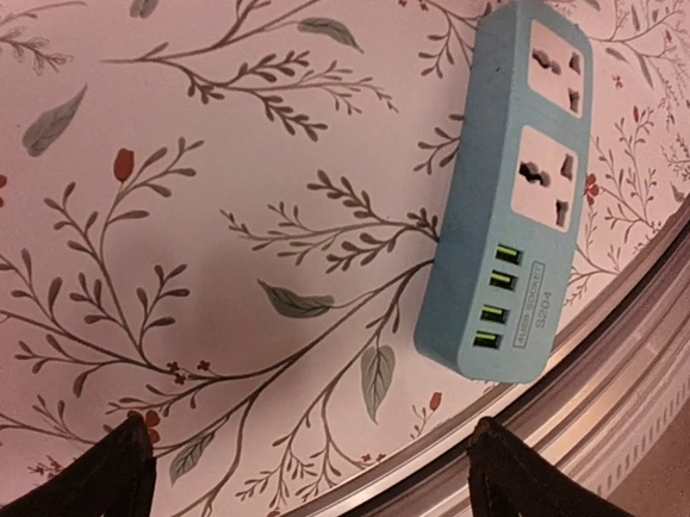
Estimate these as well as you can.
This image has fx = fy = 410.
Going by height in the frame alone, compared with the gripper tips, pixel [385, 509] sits lower.
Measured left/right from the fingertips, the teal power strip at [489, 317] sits 6 cm right.
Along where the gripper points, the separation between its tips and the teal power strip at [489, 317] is 5 cm.
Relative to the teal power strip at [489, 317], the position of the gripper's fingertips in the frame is lower.
